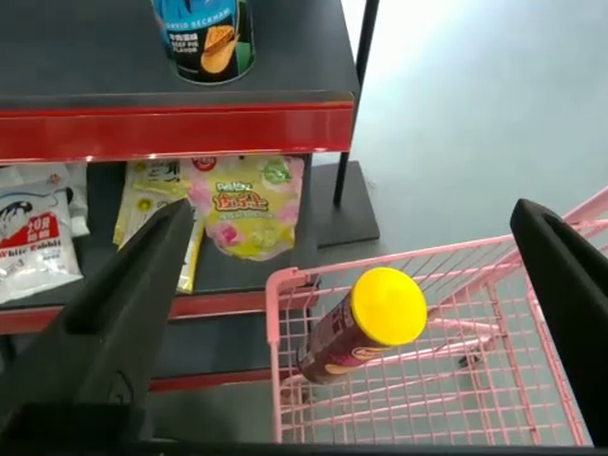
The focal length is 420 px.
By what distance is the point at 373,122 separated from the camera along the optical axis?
153.0cm

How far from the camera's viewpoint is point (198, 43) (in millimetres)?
262

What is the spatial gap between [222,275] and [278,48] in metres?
0.424

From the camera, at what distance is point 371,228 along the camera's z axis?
4.155ft

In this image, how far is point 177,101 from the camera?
0.946 feet

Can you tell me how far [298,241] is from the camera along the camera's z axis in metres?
0.691

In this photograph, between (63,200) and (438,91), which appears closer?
(63,200)

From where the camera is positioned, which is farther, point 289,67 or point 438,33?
point 438,33

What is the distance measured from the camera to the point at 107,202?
71.6 cm

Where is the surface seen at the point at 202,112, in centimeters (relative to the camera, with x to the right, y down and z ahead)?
(-7.1, -8.0, 28.9)

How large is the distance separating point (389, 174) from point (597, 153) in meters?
0.793

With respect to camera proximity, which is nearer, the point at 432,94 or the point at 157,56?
the point at 157,56

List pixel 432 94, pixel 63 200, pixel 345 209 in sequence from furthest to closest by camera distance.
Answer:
pixel 432 94 → pixel 345 209 → pixel 63 200

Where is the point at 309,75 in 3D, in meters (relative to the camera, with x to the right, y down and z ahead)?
(0.003, -0.110, 0.302)

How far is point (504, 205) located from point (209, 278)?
1.114 metres

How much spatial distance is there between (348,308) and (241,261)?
1.169ft

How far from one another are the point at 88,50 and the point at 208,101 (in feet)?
0.339

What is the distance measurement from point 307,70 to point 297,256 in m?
0.408

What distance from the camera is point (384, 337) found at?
0.334 metres

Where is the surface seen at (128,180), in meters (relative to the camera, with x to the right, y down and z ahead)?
(-0.302, -0.080, 0.718)

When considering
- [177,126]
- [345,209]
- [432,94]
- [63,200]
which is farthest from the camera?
[432,94]

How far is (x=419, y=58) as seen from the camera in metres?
1.669

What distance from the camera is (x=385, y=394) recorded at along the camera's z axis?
1.012m
